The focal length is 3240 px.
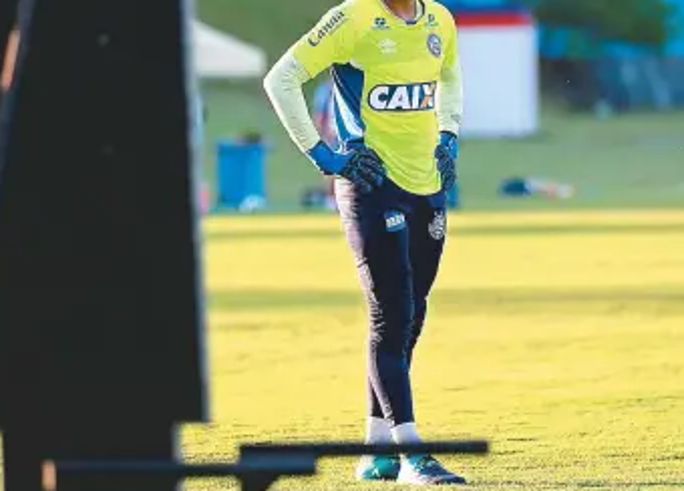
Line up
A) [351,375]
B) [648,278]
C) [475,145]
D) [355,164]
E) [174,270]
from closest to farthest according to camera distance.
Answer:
1. [174,270]
2. [355,164]
3. [351,375]
4. [648,278]
5. [475,145]

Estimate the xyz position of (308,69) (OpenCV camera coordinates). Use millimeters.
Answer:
(-117, -622, 11432)

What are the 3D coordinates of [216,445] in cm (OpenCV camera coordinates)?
(-53, 84, 1354)

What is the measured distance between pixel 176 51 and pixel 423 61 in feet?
15.6

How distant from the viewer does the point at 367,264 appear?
453 inches

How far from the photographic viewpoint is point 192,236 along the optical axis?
689cm

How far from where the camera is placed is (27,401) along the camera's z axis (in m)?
7.08

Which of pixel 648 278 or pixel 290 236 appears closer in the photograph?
pixel 648 278

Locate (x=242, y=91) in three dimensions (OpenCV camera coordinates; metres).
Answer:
(-2.10, -3.24, 68.11)

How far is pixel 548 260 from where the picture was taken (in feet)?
92.2

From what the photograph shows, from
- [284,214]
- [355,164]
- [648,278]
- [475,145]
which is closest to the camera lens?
[355,164]

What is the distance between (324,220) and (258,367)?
20.9 metres

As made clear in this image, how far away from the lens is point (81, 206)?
6.97 m

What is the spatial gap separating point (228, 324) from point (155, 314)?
46.9 feet

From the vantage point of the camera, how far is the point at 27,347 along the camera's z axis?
7.04 meters

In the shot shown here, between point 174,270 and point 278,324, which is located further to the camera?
point 278,324

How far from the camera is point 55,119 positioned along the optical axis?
6.97 m

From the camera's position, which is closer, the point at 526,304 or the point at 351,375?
the point at 351,375

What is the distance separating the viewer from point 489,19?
65480mm

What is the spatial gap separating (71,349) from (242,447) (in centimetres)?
60

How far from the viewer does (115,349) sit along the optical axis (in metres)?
7.01

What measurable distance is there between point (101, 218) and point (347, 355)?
11668mm

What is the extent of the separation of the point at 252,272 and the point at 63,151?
20195 mm
